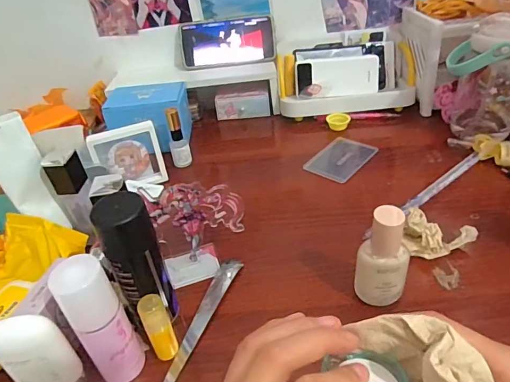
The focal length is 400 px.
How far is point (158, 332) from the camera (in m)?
0.338
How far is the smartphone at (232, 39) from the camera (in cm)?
71.8
